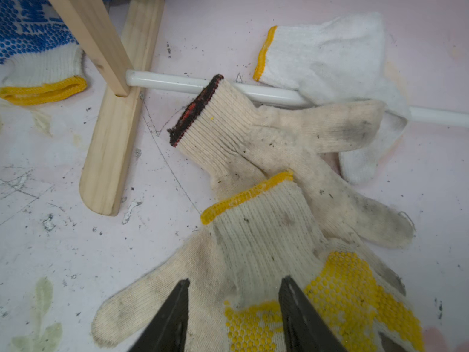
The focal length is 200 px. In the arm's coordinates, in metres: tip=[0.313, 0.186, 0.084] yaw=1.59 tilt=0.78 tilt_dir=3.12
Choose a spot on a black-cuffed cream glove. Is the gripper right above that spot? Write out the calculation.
Black-cuffed cream glove: pixel (289, 148)
Where the gripper would land: (231, 280)
Error right in the image: about 0.044 m
Error up in the image: about 0.084 m
Image right, in the arm's axes = (cos(yaw), sin(yaw)) = (cos(1.59), sin(1.59)) = (-0.019, 1.000)
Image up, in the arm's axes = (-sin(yaw), cos(yaw)) = (-1.000, -0.019)
Move = error right * image right + error up * image up = 0.044 * (-0.019, 1.000) + 0.084 * (-1.000, -0.019) = (-0.085, 0.042) m
New position = tip + move = (0.313, 0.186) + (-0.085, 0.042) = (0.228, 0.228) m
Distance to move = sqrt((-0.085)^2 + 0.042^2) = 0.095 m
Lined up (within 0.02 m)? 0.095 >= 0.02, so no
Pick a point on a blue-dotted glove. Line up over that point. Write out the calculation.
Blue-dotted glove: pixel (20, 34)
Where the gripper would land: (231, 280)
Error right in the image: about -0.211 m
Error up in the image: about 0.201 m
Image right, in the arm's axes = (cos(yaw), sin(yaw)) = (cos(1.59), sin(1.59)) = (-0.019, 1.000)
Image up, in the arm's axes = (-sin(yaw), cos(yaw)) = (-1.000, -0.019)
Move = error right * image right + error up * image up = -0.211 * (-0.019, 1.000) + 0.201 * (-1.000, -0.019) = (-0.197, -0.215) m
New position = tip + move = (0.313, 0.186) + (-0.197, -0.215) = (0.116, -0.029) m
Distance to move = sqrt((-0.197)^2 + (-0.215)^2) = 0.292 m
Lined up already (within 0.02 m)? 0.292 >= 0.02, so no
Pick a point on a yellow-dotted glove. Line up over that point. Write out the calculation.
Yellow-dotted glove: pixel (258, 248)
Where the gripper would land: (231, 280)
Error right in the image: about 0.016 m
Error up in the image: about 0.017 m
Image right, in the arm's axes = (cos(yaw), sin(yaw)) = (cos(1.59), sin(1.59)) = (-0.019, 1.000)
Image up, in the arm's axes = (-sin(yaw), cos(yaw)) = (-1.000, -0.019)
Move = error right * image right + error up * image up = 0.016 * (-0.019, 1.000) + 0.017 * (-1.000, -0.019) = (-0.017, 0.016) m
New position = tip + move = (0.313, 0.186) + (-0.017, 0.016) = (0.296, 0.202) m
Distance to move = sqrt((-0.017)^2 + 0.016^2) = 0.023 m
Lined up already (within 0.02 m)? 0.023 >= 0.02, so no
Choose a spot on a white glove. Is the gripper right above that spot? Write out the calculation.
White glove: pixel (327, 53)
Where the gripper would land: (231, 280)
Error right in the image: about 0.081 m
Error up in the image: about 0.168 m
Image right, in the arm's axes = (cos(yaw), sin(yaw)) = (cos(1.59), sin(1.59)) = (-0.019, 1.000)
Image up, in the arm's axes = (-sin(yaw), cos(yaw)) = (-1.000, -0.019)
Move = error right * image right + error up * image up = 0.081 * (-0.019, 1.000) + 0.168 * (-1.000, -0.019) = (-0.170, 0.078) m
New position = tip + move = (0.313, 0.186) + (-0.170, 0.078) = (0.143, 0.264) m
Distance to move = sqrt((-0.170)^2 + 0.078^2) = 0.187 m
Lined up (within 0.02 m)? 0.187 >= 0.02, so no
